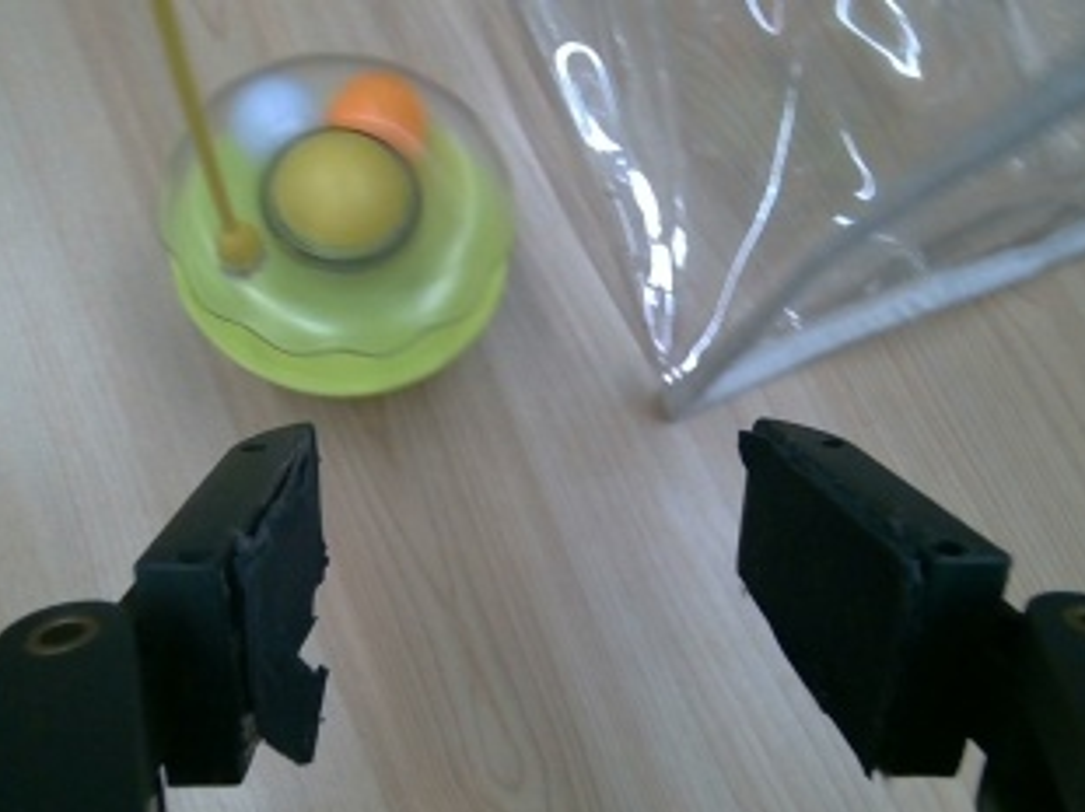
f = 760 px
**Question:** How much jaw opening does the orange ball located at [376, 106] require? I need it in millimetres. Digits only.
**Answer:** 21

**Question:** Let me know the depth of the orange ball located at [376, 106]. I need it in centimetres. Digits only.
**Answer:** 18.4

